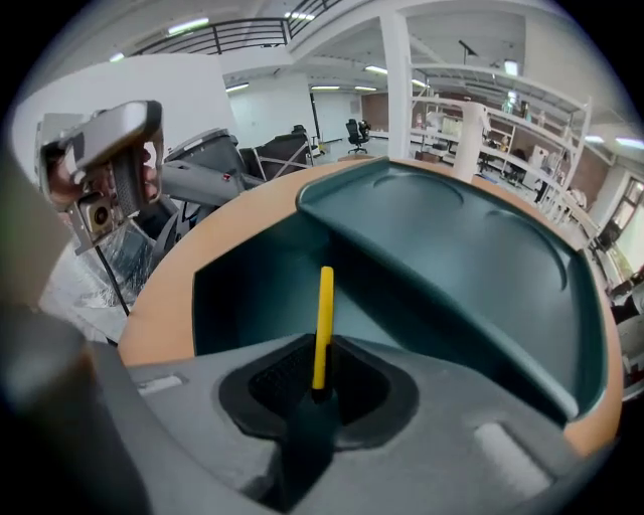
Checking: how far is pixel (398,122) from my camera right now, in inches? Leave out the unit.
56.4
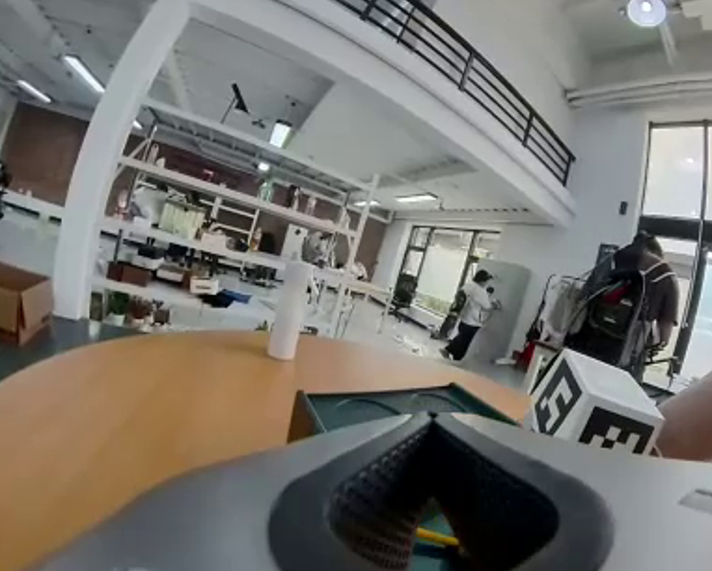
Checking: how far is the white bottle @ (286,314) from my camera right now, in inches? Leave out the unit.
22.5
